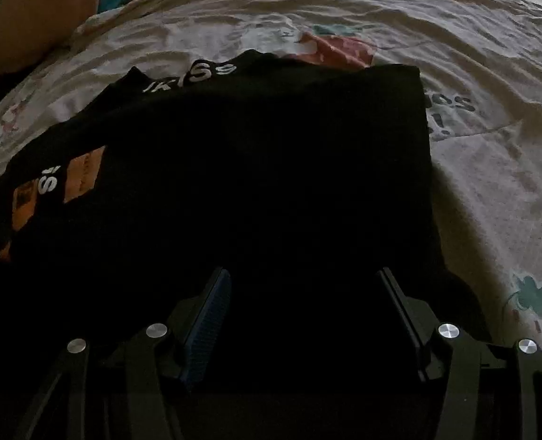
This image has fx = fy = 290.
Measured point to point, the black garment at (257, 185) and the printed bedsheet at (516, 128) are 7.4 in apart.
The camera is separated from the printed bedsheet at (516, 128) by 5.7 in.
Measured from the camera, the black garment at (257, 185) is 5.8 in away.
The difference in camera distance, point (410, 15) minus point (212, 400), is 5.1 in.
